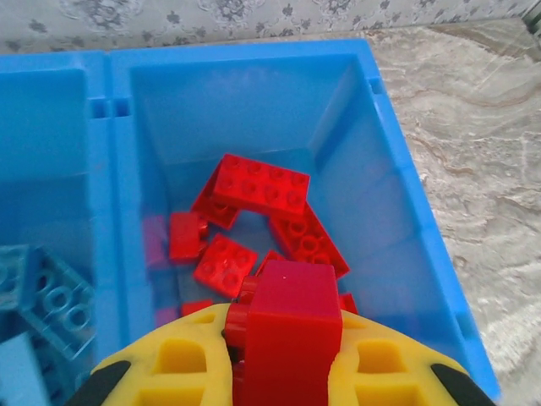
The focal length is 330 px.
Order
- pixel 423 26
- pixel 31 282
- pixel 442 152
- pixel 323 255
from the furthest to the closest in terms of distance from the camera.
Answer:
1. pixel 423 26
2. pixel 442 152
3. pixel 323 255
4. pixel 31 282

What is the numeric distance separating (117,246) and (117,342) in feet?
0.127

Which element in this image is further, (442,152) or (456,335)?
(442,152)

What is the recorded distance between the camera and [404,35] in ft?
1.235

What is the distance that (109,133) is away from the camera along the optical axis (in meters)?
0.158

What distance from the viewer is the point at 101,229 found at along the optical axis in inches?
5.55

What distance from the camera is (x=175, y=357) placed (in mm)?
65

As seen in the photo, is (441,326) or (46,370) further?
(46,370)

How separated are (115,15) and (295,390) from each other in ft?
1.126

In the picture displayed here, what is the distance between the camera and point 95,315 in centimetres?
12.9

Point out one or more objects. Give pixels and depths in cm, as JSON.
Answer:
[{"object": "red brick", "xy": [292, 313], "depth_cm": 6.2}]

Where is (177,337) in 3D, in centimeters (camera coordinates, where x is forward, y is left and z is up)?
(7.0, 2.1, -2.9)

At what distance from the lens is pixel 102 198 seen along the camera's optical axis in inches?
5.74

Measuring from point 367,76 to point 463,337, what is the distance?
14.6cm

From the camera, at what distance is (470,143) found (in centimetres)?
33.6

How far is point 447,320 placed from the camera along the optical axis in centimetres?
15.4

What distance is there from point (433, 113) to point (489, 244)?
14.1cm

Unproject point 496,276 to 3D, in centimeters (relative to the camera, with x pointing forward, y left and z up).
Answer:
(28.8, -19.5, -6.4)
